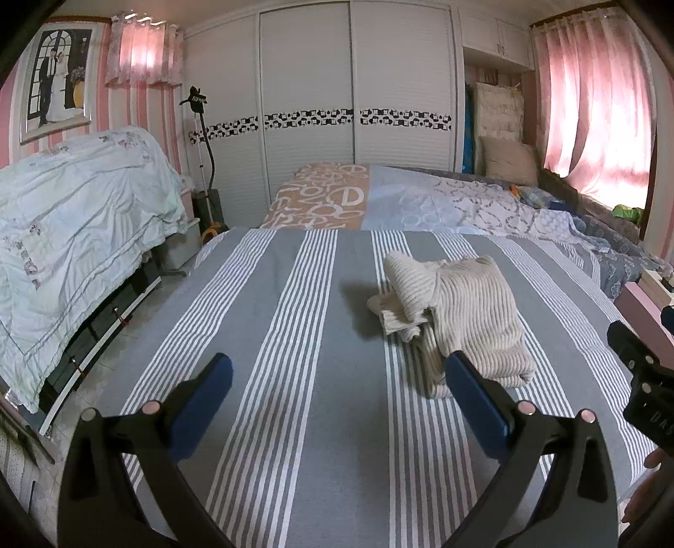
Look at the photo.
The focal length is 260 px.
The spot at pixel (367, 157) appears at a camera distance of 231.8 cm.
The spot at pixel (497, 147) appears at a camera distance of 198.2 cm.
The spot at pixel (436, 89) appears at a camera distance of 184.9 cm.
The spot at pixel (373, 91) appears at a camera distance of 195.3 cm.
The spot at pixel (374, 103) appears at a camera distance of 201.7 cm.
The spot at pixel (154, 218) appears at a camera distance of 138.0 cm.
